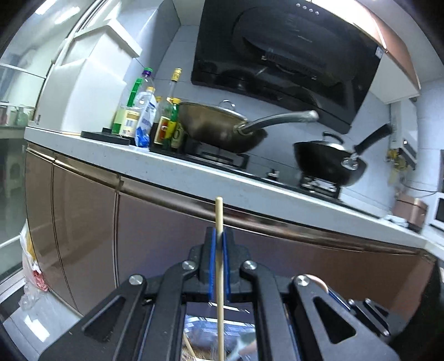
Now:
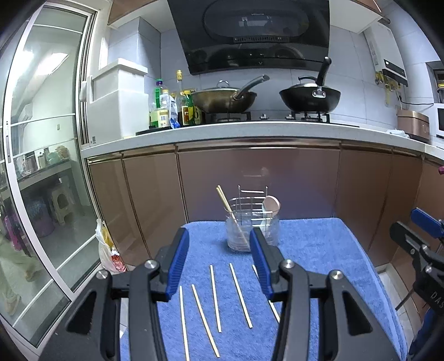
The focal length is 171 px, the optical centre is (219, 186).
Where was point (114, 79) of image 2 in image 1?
[93, 43]
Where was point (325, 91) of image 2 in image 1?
[358, 163]
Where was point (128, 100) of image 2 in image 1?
[94, 79]
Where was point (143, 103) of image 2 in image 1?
[114, 92]
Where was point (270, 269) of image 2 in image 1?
on the gripper
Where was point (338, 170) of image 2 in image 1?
[348, 273]
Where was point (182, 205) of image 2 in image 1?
[114, 268]
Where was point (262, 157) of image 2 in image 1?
[261, 248]
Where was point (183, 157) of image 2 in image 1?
[124, 203]
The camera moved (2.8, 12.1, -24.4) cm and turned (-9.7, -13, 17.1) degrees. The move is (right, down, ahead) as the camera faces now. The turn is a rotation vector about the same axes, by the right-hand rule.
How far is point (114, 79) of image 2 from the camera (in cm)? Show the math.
Same point in image 1: (93, 43)
Lens distortion: too large to triangulate
Depth: about 51.5 cm
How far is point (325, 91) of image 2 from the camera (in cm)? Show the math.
Same point in image 1: (358, 163)
Lens distortion: too large to triangulate
Depth: about 52.4 cm
